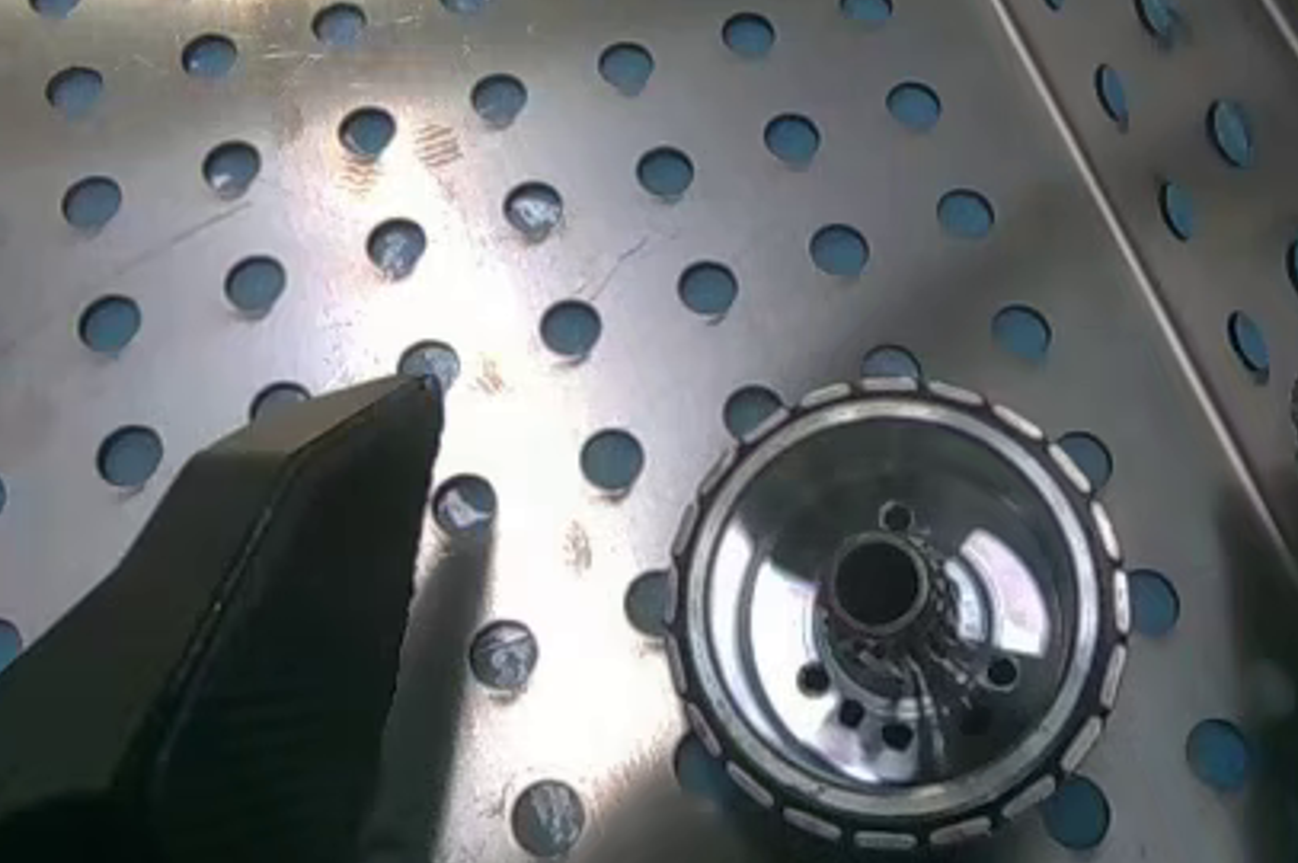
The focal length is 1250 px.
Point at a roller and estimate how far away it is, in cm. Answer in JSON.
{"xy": [899, 612], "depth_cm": 9.4}
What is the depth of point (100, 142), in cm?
13.5
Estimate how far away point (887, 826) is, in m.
0.089
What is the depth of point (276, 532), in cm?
7.2
